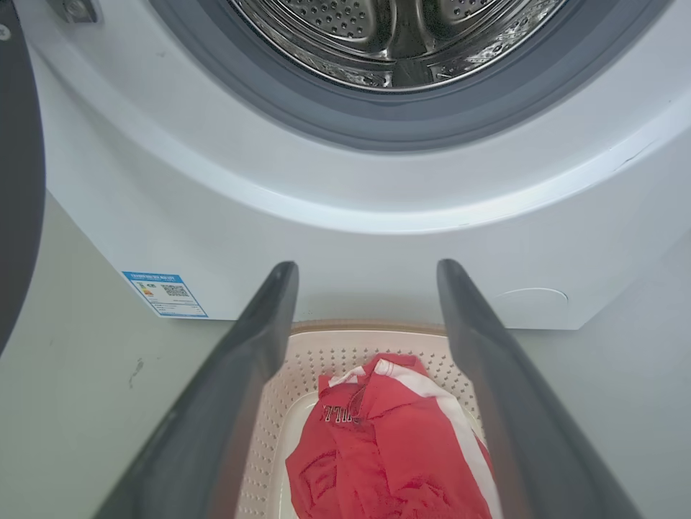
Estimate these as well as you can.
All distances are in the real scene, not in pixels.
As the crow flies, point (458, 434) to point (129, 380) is 437 mm.
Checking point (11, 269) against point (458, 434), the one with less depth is point (11, 269).
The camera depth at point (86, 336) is 543 mm.
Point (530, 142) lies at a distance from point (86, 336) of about 629 mm.
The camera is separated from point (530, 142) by 274 mm.
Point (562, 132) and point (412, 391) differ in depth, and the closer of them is point (562, 132).
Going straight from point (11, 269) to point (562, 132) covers 397 mm.
